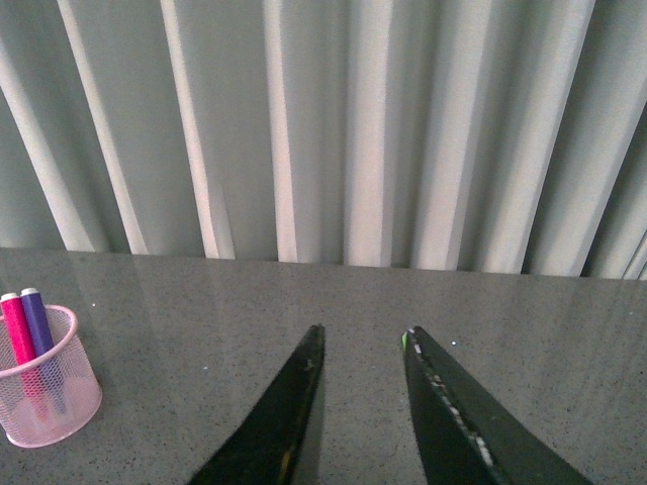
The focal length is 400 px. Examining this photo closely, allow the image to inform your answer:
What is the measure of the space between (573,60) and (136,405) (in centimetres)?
60.3

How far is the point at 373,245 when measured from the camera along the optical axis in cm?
62.1

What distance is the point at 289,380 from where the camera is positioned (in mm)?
76

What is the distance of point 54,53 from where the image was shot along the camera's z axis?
54.7 centimetres

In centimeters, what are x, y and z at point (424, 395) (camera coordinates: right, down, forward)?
(2.1, 3.2, 8.5)

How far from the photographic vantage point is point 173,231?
678mm

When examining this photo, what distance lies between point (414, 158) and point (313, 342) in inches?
21.12

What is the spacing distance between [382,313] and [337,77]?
322 millimetres

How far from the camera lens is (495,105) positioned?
53.0cm

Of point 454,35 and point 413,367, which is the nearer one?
point 413,367

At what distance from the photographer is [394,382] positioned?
1.404 feet

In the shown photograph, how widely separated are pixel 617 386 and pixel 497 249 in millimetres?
238

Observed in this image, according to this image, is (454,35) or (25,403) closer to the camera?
(25,403)

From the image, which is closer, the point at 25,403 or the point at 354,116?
the point at 25,403

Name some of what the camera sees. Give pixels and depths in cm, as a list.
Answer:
- cup [50, 388]: 33.4 cm

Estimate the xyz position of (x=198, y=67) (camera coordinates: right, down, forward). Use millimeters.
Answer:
(-159, -229, 508)

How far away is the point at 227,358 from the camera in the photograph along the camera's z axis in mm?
462

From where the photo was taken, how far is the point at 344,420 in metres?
0.39
